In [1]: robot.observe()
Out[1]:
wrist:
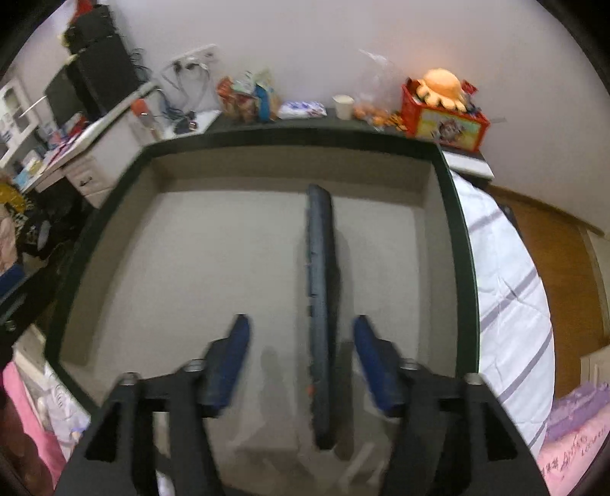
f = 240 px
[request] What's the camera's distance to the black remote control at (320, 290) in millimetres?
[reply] 107 millimetres
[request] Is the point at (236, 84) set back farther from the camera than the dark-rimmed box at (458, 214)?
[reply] Yes
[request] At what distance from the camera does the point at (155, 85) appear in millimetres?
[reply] 753 millimetres
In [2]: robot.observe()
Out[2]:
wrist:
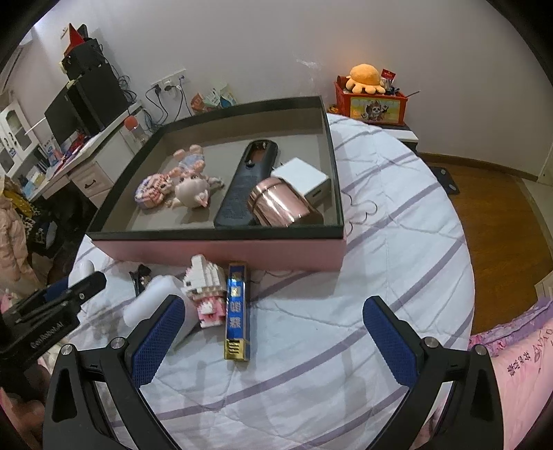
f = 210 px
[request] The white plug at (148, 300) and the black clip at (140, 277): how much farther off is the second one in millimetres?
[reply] 58 millimetres
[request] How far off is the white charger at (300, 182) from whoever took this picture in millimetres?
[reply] 201 millimetres
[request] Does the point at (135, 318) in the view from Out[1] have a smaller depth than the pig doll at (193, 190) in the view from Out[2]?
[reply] Yes
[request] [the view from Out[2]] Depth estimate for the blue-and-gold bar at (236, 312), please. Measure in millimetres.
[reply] 151 millimetres
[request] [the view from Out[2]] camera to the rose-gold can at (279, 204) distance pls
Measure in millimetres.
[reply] 162 millimetres
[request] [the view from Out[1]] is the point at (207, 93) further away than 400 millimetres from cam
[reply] Yes
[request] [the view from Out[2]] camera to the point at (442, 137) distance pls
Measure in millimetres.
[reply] 987 millimetres
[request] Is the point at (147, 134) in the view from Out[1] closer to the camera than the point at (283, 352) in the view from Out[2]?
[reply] No
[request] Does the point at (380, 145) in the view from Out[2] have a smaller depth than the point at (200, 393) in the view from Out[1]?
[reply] No
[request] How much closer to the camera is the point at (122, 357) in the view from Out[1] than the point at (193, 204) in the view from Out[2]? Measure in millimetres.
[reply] 79 millimetres
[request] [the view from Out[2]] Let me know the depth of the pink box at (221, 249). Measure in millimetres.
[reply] 162 millimetres
